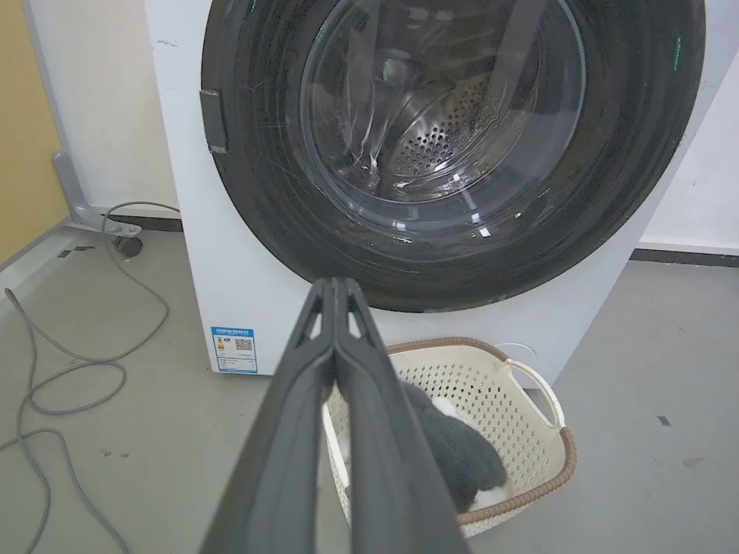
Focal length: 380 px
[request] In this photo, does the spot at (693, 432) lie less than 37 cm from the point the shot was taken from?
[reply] No
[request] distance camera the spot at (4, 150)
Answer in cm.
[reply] 73.1 cm
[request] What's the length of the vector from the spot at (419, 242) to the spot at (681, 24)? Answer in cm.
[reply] 33.2 cm
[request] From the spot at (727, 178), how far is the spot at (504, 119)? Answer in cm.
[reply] 99.8 cm
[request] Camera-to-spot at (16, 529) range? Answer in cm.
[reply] 45.6 cm
